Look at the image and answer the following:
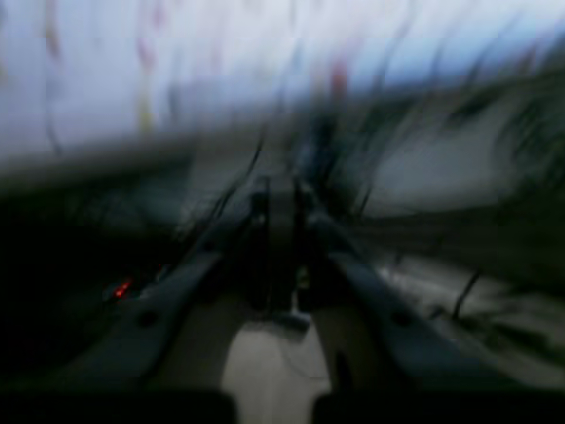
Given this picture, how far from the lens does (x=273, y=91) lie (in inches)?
5.73

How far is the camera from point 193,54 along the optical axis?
0.471 ft

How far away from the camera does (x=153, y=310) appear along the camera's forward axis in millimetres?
64

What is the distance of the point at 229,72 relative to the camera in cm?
14.5

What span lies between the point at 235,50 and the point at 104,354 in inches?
5.22

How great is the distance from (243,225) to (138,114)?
8.9 centimetres

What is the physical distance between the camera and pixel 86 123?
0.472 feet

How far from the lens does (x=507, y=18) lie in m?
0.15

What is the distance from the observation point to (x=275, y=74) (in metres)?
0.15

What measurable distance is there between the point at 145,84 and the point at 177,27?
0.03 metres

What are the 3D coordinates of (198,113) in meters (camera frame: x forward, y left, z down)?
(0.145, 0.039, -0.045)

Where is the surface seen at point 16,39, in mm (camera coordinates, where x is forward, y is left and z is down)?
(140, 119, -77)

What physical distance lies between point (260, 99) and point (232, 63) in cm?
2.1

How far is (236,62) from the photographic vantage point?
0.14 metres

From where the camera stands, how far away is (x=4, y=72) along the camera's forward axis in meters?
0.14

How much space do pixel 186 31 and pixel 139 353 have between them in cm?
13.9

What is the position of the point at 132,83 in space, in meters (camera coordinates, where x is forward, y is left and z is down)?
(0.143, 0.067, -0.058)
